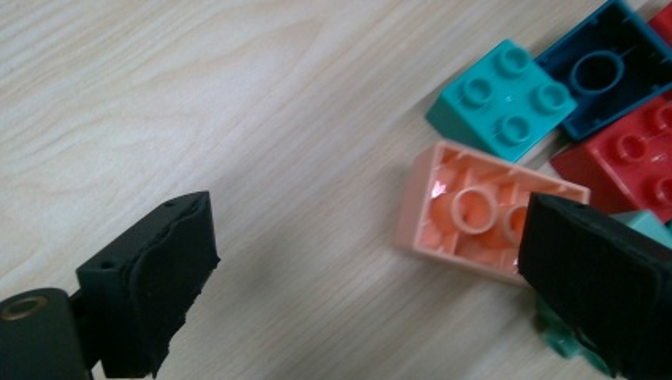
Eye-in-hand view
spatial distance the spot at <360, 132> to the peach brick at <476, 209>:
4.9 cm
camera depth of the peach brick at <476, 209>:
10.1 cm
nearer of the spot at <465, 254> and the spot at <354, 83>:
the spot at <465, 254>
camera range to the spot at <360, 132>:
12.5 cm
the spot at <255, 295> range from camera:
11.4 cm
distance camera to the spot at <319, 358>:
11.0 cm
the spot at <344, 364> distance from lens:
11.0 cm
